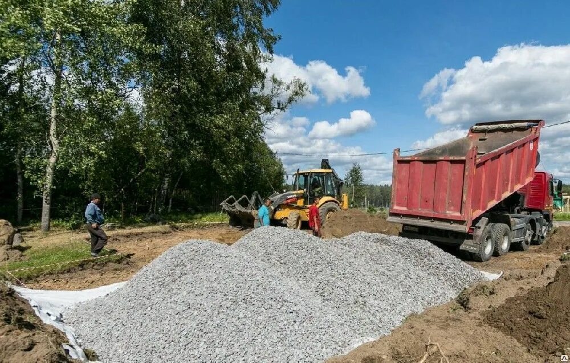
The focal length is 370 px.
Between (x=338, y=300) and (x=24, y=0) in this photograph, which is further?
(x=24, y=0)

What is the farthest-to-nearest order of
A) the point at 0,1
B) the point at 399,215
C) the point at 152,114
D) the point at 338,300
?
the point at 152,114 > the point at 0,1 > the point at 399,215 > the point at 338,300

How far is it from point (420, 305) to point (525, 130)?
22.6 ft

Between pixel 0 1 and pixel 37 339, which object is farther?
pixel 0 1

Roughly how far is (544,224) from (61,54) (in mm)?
16545

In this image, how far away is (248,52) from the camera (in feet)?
62.8

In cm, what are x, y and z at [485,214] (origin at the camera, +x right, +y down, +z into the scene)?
(491, 81, 901)

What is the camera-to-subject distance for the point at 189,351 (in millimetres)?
3920

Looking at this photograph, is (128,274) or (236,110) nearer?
(128,274)

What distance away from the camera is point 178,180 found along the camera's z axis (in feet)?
66.8

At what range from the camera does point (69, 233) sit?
486 inches

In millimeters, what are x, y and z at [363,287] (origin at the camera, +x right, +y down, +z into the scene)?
(1172, 1574, 5457)

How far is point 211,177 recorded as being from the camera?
70.6ft

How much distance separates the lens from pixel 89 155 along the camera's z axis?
12602 mm

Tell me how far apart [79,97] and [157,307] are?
10.1m

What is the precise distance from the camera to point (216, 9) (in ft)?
56.1

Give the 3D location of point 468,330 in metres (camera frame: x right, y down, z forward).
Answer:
(2.20, 1.79, 4.41)

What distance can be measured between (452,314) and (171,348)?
3776mm

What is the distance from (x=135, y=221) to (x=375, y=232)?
33.6ft

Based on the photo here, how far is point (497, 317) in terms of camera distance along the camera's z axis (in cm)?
464

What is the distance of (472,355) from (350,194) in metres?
35.5

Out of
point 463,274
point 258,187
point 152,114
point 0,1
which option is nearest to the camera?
point 463,274

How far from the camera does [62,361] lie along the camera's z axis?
3.16 m
